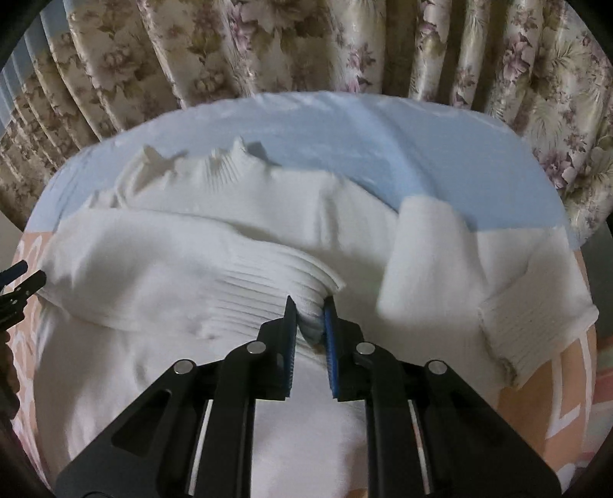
What's the distance to point <223, 200> from the camera position? No need to be exact.
19 centimeters
What's the depth to the flowered curtain seen at <306, 43>? No need to be exact.
37 centimeters
What is the direct line distance between the flowered curtain seen at <306, 43> and the white sweater seen at <215, 246>? No need to be exact.
49 centimeters
So which is further, point <315, 270> or the white sweater seen at <215, 246>?
The white sweater seen at <215, 246>
Determine whether point <352, 183> is positioned at a distance of less than 8 centimeters from the camera. Return a boolean.
False
How far off is point <128, 330> from whoever took this picture? No need to be exact.
14 centimeters
